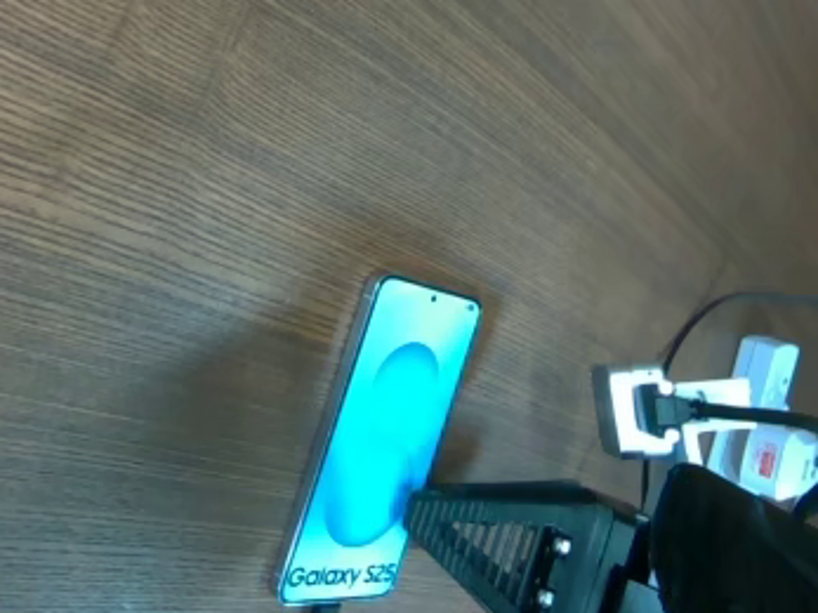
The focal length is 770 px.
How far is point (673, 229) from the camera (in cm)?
46.5
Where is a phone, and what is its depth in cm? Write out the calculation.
Location: (418, 319)
Edges: (328, 600), (428, 286)
Apparent size = √((428 − 328)² + (600 − 286)²) = 330 px
True size ≈ 14.3 cm
Depth = focal length × true size / apparent size = 770 × 14.3 / 330 = 33.4 cm
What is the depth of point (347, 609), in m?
0.352
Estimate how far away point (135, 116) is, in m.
0.246
